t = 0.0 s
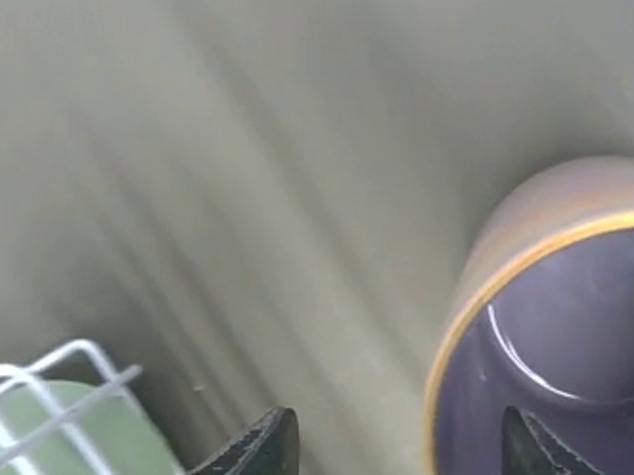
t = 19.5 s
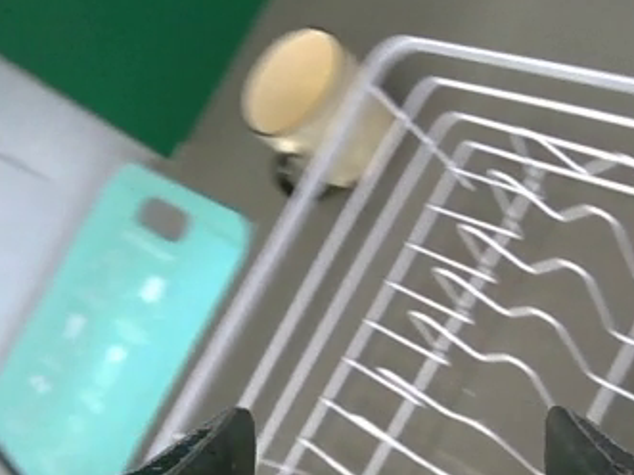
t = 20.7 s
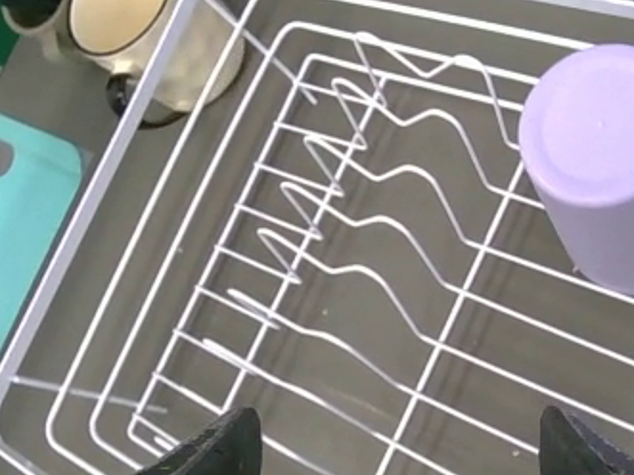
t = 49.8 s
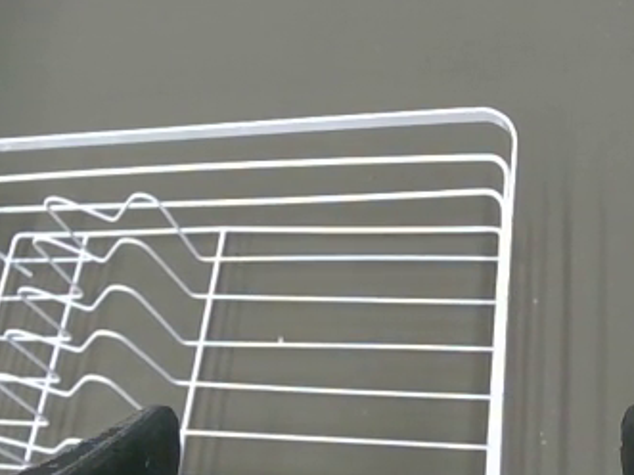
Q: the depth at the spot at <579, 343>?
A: 428 mm
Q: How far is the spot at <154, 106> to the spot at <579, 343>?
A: 385 mm
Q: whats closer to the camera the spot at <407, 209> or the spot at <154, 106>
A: The spot at <407, 209>
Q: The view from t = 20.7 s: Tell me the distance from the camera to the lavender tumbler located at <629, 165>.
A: 252 mm
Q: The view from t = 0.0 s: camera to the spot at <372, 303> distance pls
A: 252 mm
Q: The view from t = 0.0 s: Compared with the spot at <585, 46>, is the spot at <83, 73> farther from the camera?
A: Yes
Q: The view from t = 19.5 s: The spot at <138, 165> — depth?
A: 799 mm
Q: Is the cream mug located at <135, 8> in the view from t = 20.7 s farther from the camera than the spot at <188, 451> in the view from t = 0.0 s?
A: Yes
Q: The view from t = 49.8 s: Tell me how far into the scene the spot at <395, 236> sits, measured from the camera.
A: 500 mm
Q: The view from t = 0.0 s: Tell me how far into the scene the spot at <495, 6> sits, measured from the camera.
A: 226 mm
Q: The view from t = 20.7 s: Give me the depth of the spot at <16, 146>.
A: 669 mm
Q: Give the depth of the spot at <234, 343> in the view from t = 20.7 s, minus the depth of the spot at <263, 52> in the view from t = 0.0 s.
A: 244 mm
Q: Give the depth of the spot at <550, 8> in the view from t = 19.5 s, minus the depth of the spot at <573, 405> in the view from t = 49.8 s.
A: 134 mm
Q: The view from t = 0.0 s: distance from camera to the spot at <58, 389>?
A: 264 mm
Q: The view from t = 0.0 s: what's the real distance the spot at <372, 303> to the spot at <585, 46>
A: 104 mm
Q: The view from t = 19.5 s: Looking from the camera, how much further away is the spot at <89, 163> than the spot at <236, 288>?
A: 196 mm
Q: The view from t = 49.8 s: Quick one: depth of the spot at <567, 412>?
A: 412 mm
